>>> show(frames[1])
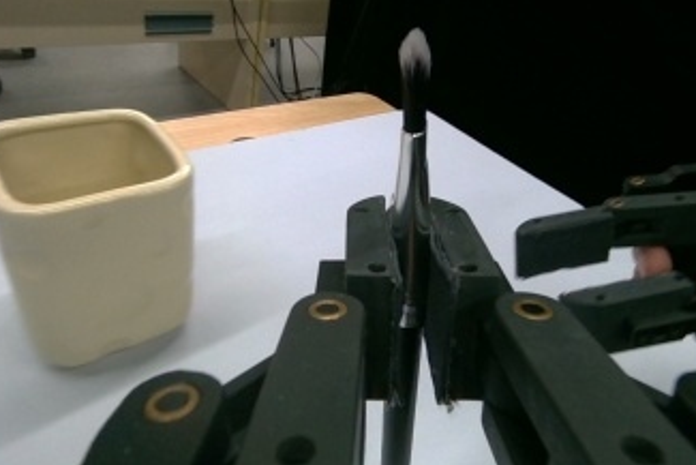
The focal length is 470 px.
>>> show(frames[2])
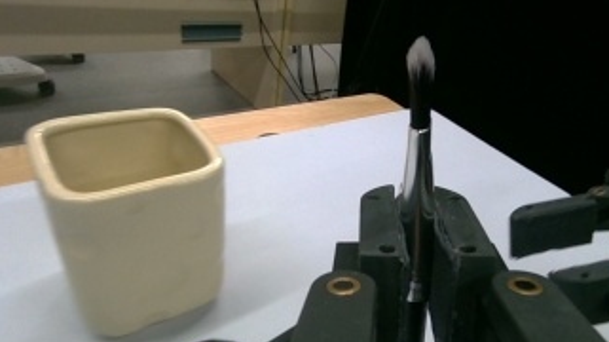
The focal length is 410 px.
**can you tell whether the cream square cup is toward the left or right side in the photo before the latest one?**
Left

